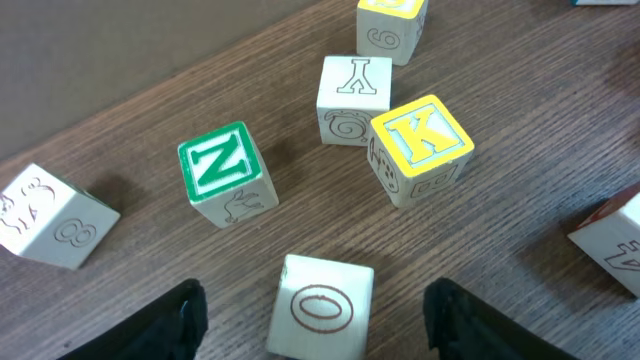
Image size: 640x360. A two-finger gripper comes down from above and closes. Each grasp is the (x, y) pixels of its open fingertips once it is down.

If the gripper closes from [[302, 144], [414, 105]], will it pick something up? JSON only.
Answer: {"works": true}

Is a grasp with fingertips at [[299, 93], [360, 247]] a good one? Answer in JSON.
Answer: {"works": false, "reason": "slips"}

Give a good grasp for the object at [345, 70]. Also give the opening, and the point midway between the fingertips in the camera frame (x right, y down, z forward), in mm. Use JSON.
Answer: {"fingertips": [[290, 113], [475, 129]], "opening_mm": 90, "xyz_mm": [28, -29, 159]}

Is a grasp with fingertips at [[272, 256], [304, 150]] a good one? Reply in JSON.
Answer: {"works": false, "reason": "slips"}

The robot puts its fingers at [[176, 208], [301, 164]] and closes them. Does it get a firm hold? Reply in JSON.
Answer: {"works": true}

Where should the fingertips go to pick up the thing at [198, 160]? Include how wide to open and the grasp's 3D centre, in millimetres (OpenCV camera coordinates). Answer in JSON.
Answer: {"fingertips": [[185, 207], [291, 165]], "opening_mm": 53, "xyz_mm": [-38, 2, 151]}

